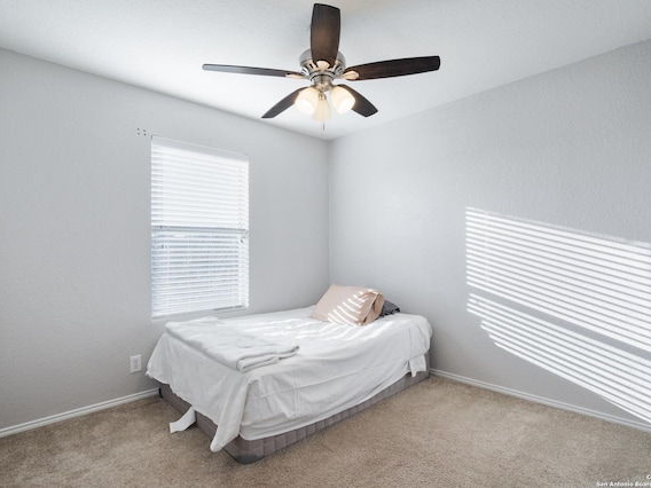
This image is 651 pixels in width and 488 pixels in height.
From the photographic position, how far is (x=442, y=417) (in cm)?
253

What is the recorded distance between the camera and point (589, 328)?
2.52 m

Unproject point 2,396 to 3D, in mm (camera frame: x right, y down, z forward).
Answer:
(-2042, 968, 2328)

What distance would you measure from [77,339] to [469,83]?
138 inches

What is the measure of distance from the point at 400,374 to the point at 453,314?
0.74 metres

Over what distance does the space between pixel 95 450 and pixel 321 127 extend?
331cm

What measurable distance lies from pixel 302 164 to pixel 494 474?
10.7 ft

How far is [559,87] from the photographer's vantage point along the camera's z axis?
8.72 feet

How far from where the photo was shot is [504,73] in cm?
276

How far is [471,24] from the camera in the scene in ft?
7.03

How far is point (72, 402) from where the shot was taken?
257cm

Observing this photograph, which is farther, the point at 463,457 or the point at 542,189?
the point at 542,189

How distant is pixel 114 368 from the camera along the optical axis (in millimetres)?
2759

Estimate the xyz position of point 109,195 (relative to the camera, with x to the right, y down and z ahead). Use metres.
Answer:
(-1.62, -0.37, 2.76)

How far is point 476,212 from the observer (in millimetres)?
3124

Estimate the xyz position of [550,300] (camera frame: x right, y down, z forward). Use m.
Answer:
(1.67, 0.42, 2.69)

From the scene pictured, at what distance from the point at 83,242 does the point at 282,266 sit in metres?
1.81

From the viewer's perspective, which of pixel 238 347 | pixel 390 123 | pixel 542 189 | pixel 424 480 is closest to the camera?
pixel 424 480

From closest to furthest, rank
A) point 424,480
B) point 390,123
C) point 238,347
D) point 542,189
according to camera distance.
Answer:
1. point 424,480
2. point 238,347
3. point 542,189
4. point 390,123

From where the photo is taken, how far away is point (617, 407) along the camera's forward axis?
241 centimetres

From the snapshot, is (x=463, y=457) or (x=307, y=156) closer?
(x=463, y=457)

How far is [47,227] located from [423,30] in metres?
2.76

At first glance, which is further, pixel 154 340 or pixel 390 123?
pixel 390 123
